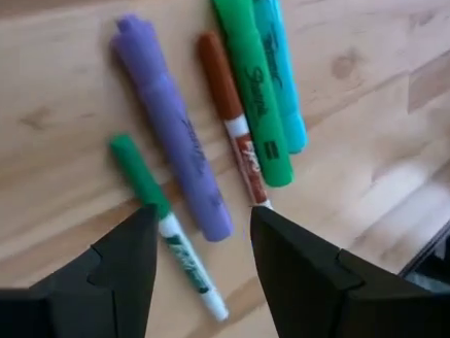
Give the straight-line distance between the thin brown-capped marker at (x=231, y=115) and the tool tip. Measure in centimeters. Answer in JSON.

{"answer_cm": 8.6}

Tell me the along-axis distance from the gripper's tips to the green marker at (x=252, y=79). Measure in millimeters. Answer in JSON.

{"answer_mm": 83}

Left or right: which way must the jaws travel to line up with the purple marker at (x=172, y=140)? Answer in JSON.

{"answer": "left"}

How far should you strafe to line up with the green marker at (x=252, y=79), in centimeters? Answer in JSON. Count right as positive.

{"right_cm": 2.8}

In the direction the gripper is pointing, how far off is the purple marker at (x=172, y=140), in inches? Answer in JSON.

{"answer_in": 2.2}

